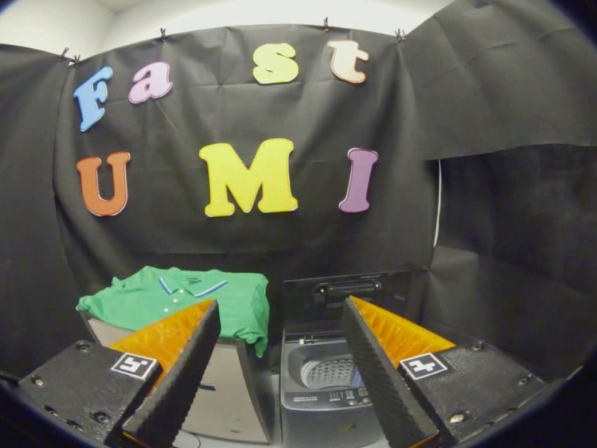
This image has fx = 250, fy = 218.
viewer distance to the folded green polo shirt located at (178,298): 48.5 cm
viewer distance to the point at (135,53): 74.4 cm
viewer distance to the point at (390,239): 105.4 cm
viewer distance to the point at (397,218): 102.9 cm
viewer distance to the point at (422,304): 103.6 cm
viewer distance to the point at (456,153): 74.1 cm
